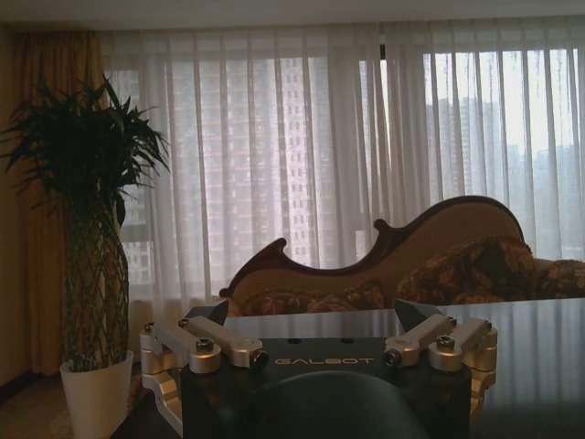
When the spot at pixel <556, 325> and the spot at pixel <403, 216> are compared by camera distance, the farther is the spot at pixel <403, 216>.
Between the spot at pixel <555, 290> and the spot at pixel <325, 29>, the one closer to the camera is the spot at pixel <555, 290>.
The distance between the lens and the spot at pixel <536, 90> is 2.60m.
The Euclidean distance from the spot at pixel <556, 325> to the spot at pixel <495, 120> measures 2.45m.
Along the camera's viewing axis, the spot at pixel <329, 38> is 2.54m out.
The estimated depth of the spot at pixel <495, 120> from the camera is 2.60m.
